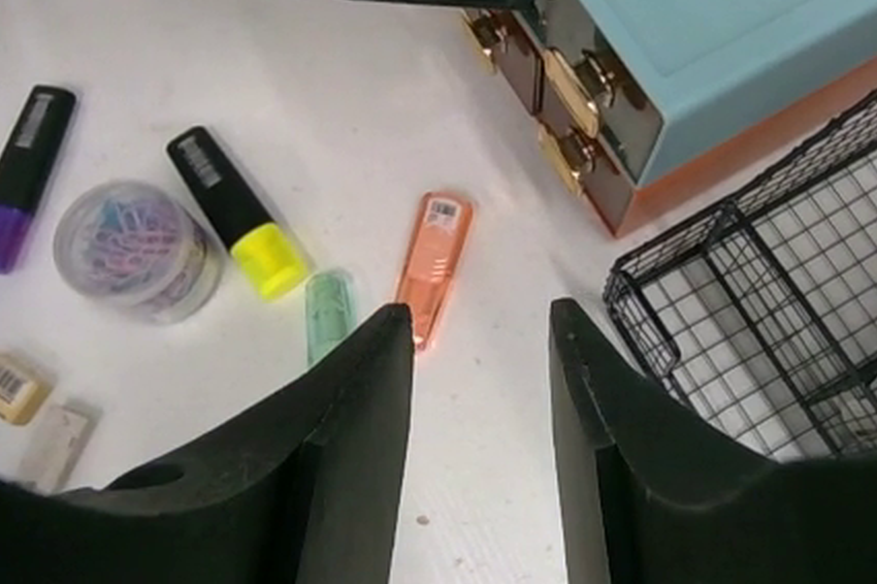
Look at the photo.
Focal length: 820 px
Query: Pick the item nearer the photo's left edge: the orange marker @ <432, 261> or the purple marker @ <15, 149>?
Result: The purple marker.
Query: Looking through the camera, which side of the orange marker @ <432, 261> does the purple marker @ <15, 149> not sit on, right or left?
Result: Right.
